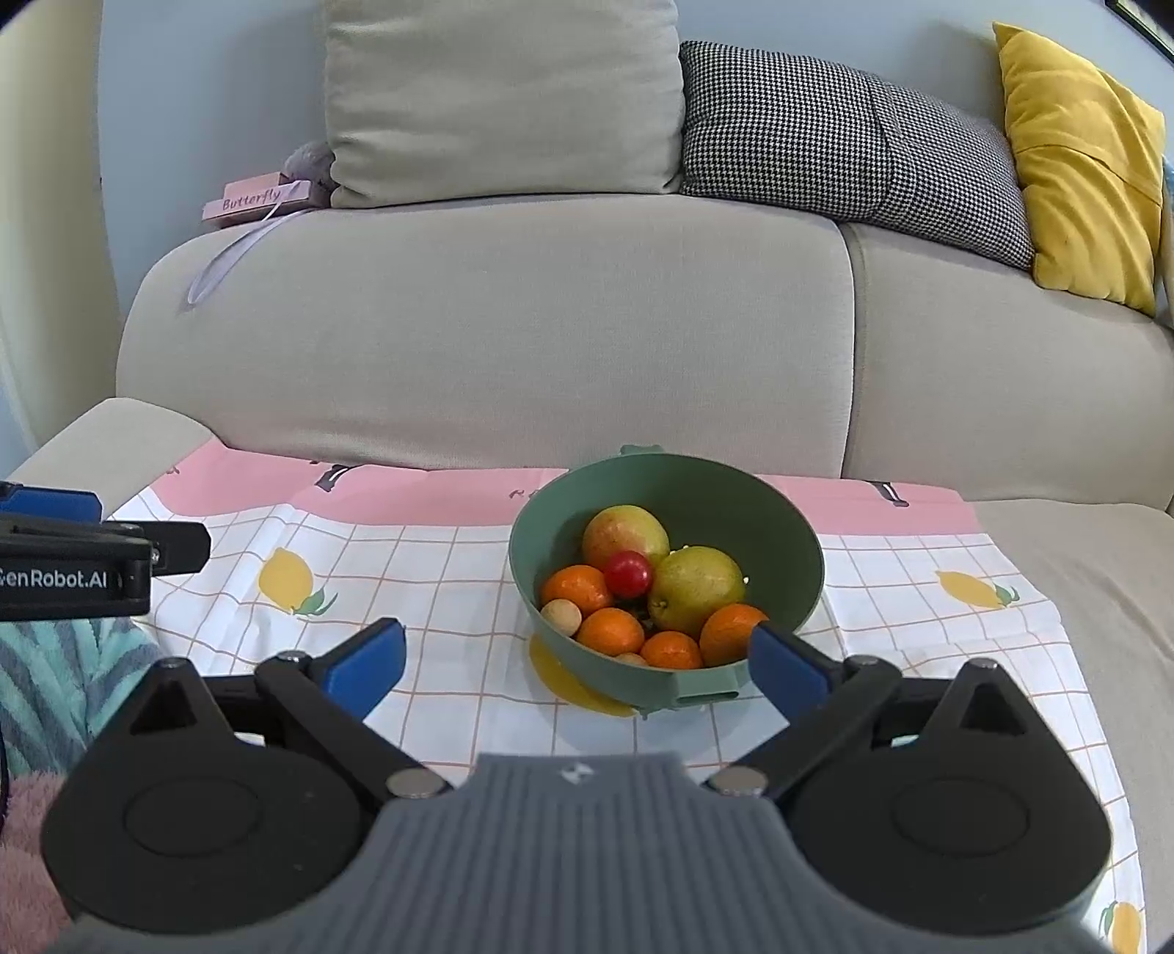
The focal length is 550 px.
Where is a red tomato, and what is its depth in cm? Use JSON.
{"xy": [628, 573], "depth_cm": 34.6}
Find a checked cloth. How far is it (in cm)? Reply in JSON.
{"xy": [439, 646], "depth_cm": 35.8}
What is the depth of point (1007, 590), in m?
0.379
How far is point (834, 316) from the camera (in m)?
0.522
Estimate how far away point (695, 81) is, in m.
0.510
